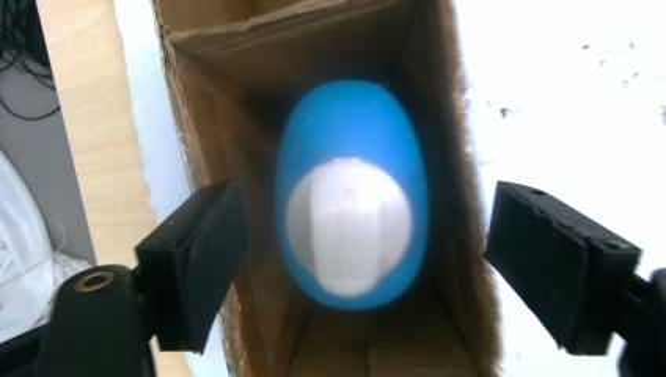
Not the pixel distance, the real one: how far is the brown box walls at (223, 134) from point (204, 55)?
about 1.3 in
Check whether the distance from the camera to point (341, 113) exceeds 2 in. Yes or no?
yes
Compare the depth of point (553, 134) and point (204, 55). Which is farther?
point (553, 134)
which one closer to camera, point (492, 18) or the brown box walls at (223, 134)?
the brown box walls at (223, 134)
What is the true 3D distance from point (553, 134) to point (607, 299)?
about 9.3 in
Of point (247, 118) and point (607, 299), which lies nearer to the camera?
point (607, 299)
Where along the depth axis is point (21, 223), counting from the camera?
about 39.5 in
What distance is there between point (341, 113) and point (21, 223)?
about 50.9 in
